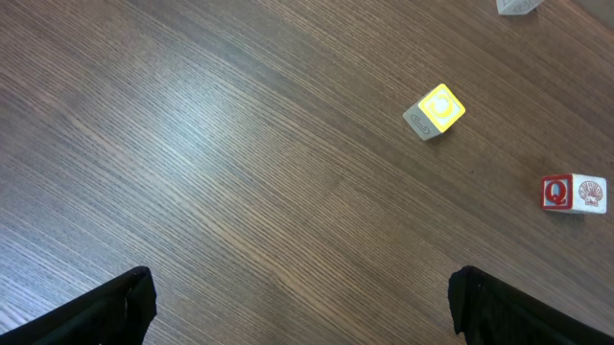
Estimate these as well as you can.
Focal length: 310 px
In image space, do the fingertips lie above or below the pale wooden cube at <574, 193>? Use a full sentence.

In the picture, the fingertips are below the pale wooden cube at <574, 193>.

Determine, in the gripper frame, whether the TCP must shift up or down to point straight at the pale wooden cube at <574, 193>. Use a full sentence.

In the gripper's frame, the vertical direction toward the pale wooden cube at <574, 193> is down.

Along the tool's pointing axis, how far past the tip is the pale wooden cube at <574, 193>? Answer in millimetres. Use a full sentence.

The axial distance from the jaws to the pale wooden cube at <574, 193> is 146 mm.

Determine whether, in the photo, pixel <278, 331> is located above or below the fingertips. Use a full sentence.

In the photo, pixel <278, 331> is below the fingertips.

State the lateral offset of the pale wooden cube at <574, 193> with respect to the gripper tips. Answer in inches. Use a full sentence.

The TCP must translate sideways to align with the pale wooden cube at <574, 193>, by 8.5 in to the right.

